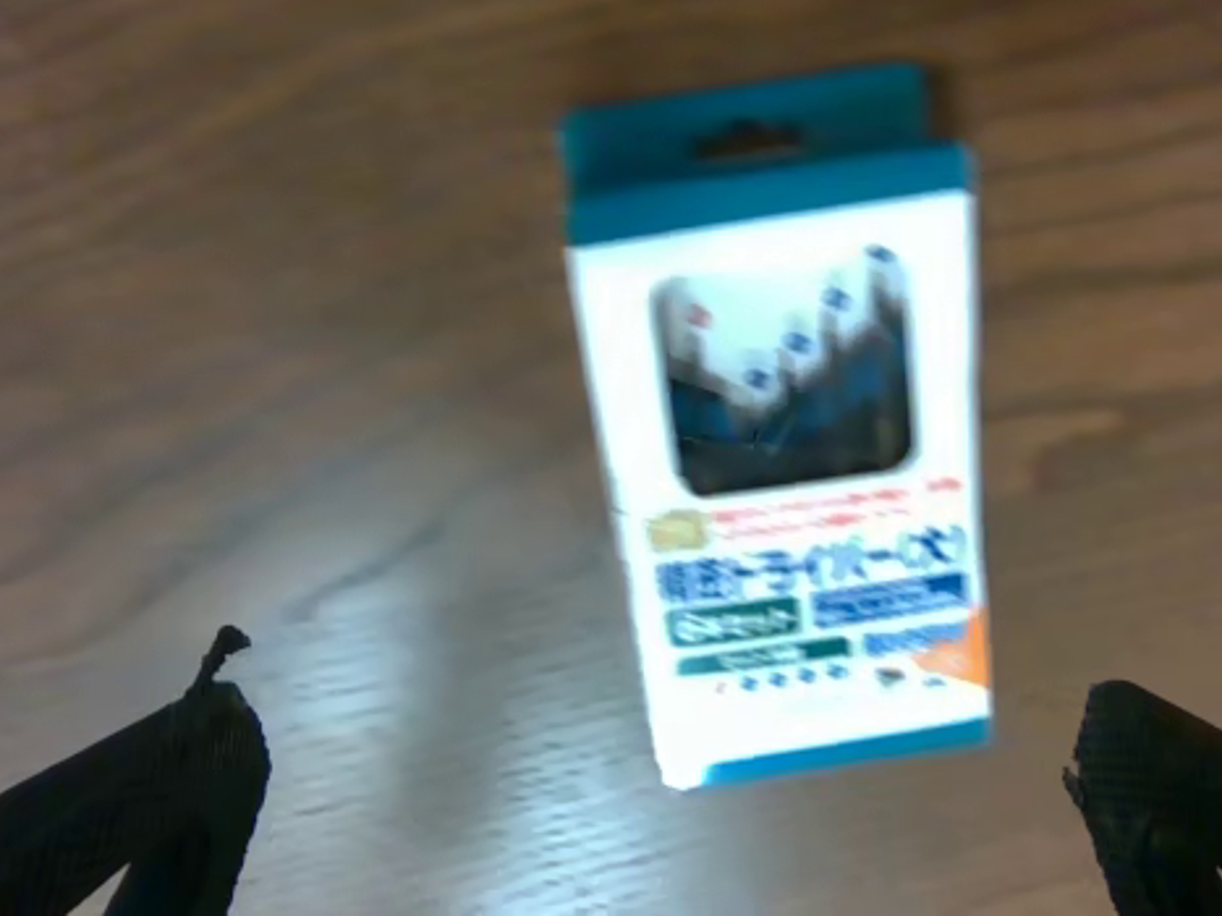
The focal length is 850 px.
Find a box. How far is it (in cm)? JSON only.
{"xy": [770, 221], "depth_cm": 15.8}
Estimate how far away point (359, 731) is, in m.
0.209
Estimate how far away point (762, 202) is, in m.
0.158
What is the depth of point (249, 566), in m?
0.196
